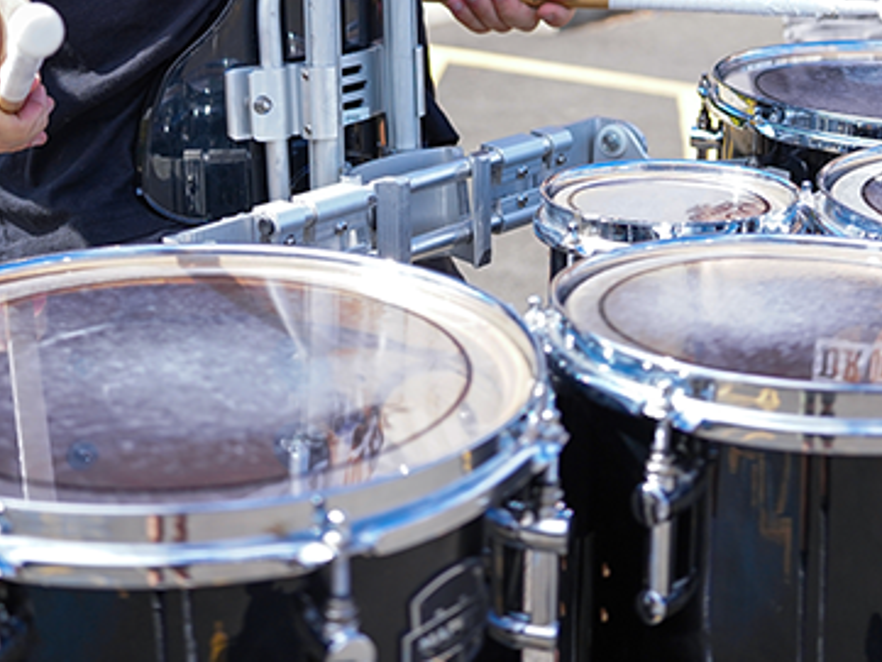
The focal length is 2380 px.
Which sits further from the lens, the drum head at <817, 340> or the drum hardware mount at <428, 196>?

the drum hardware mount

Which sits further from the lens, pixel <98, 482> or pixel <299, 54>?

pixel <299, 54>

how far away is the drumstick at <690, 3> from the camera in this shot

1.67 m

Find the real distance, not the image one, between the drum hardware mount at <428, 196> and the drumstick at <690, 3>.

0.27 m

I'd like the distance from the camera to pixel <30, 186>.

1.52 m

I'd like to know the distance between pixel <30, 186> and the drum head at <817, 340>.

0.53 m

